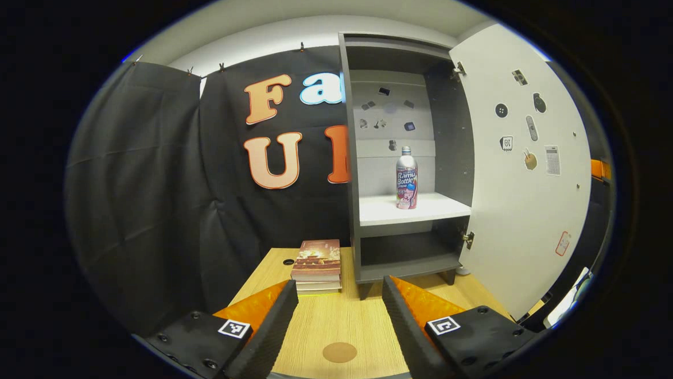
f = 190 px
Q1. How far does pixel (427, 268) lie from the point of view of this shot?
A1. 18.9 inches

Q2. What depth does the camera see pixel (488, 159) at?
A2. 13.9 inches

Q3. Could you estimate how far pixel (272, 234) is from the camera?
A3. 39.7 inches

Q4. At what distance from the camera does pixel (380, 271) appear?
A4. 20.0 inches

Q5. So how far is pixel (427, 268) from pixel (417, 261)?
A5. 2.0 inches

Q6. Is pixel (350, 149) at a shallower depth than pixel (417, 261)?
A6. yes

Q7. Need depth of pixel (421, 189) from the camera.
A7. 28.9 inches

